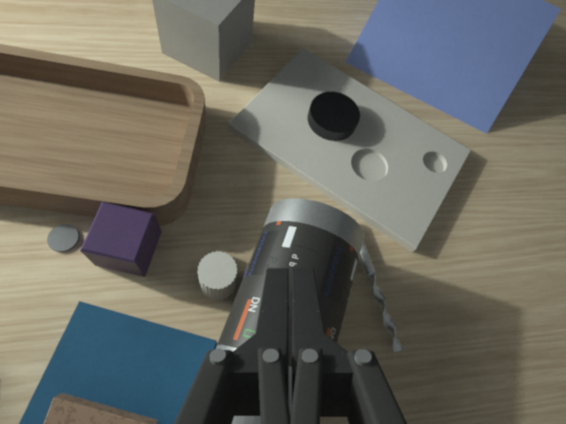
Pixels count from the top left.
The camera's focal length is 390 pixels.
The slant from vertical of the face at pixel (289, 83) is 90°.
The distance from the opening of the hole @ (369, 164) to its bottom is 0.3 cm.
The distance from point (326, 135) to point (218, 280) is 13.9 cm.
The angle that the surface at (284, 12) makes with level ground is 0°.
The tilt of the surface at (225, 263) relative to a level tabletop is 0°.
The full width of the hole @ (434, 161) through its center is 2.0 cm.
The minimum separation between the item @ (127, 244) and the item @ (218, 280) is 3.3 cm.
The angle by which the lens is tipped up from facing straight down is 26°.
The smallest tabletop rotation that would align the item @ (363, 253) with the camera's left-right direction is 74°.
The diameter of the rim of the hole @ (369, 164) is 2.9 cm.
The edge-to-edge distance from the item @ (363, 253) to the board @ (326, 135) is 0.6 cm.
